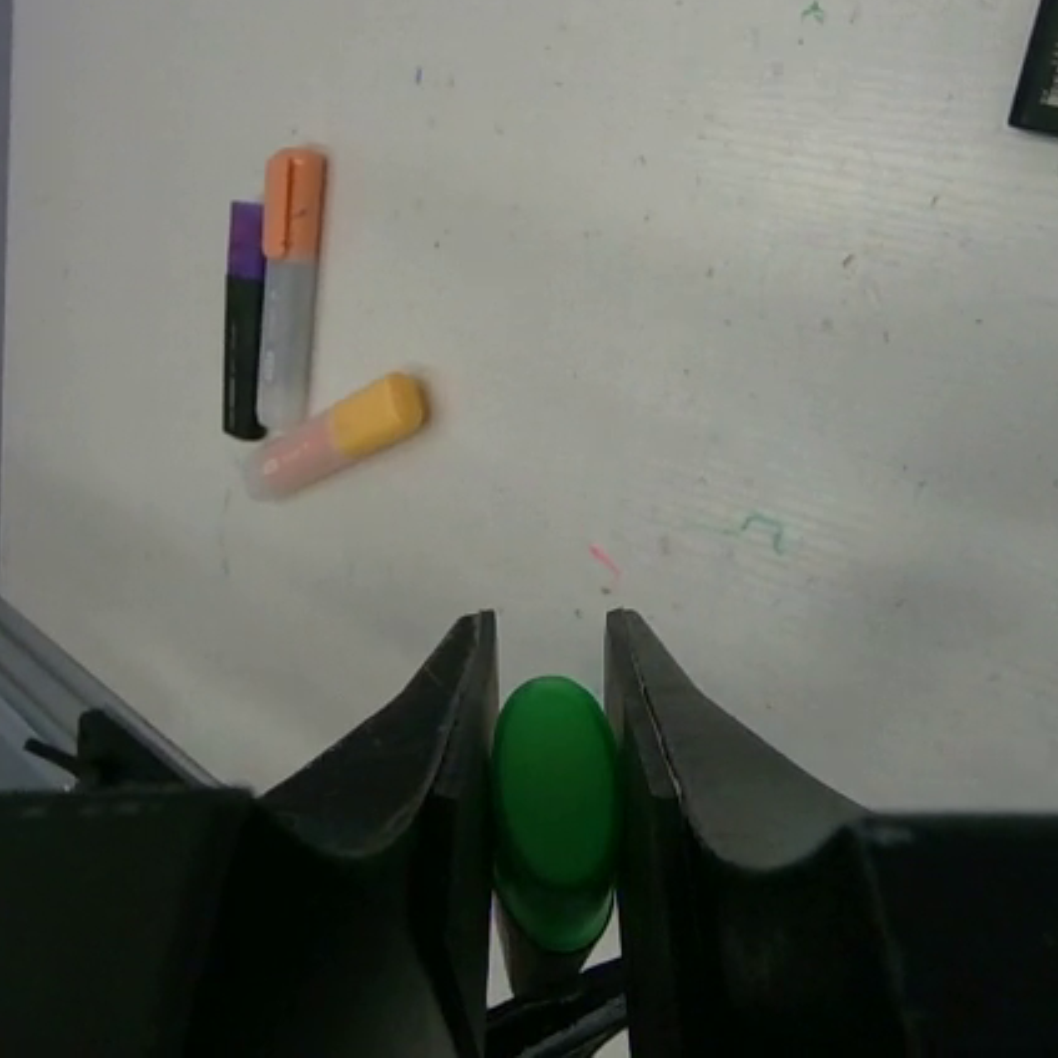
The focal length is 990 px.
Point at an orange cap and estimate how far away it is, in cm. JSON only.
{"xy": [298, 173], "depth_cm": 39.8}
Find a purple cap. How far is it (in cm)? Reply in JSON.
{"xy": [248, 265], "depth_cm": 42.3}
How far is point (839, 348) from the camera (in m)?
0.274
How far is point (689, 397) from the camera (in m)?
0.307
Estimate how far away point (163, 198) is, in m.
0.487
